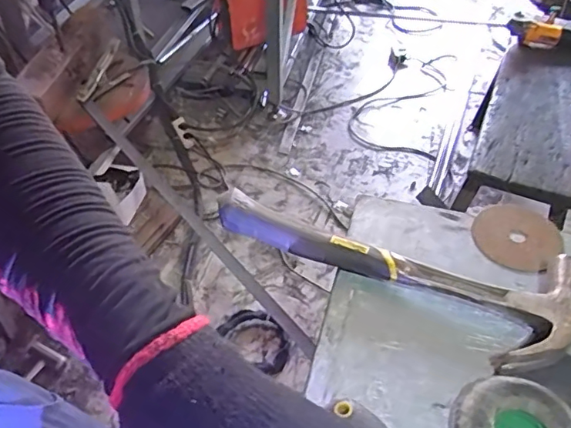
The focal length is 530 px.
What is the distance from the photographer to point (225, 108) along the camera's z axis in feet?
7.449

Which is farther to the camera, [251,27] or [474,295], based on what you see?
[251,27]

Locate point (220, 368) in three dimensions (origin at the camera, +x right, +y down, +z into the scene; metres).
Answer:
(-0.028, 0.066, 0.229)

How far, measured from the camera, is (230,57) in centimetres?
222.8

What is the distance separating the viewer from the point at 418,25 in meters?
2.695

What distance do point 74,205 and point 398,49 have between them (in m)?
2.576

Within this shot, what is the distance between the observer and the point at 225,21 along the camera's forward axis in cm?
222.9

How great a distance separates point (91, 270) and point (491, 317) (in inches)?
13.05

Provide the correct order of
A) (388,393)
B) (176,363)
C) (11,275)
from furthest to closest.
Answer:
(388,393) → (11,275) → (176,363)

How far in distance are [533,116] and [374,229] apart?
1.171m

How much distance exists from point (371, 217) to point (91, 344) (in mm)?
331

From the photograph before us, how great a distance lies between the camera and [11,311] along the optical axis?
1.254 metres

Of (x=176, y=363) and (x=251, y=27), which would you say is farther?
(x=251, y=27)

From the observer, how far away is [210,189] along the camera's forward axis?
1.863 meters

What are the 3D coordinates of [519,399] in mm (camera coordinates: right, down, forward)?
(167, 133, 376)

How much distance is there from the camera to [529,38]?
5.596 feet

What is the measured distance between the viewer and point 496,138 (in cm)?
140.7

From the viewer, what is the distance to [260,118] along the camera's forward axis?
216.0 centimetres

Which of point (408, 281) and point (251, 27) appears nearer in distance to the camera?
point (408, 281)

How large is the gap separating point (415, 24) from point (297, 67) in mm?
691

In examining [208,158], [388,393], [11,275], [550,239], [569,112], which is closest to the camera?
[11,275]

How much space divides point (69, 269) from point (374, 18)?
109.14 inches

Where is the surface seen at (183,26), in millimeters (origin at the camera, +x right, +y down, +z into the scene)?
(-457, -844, 2413)
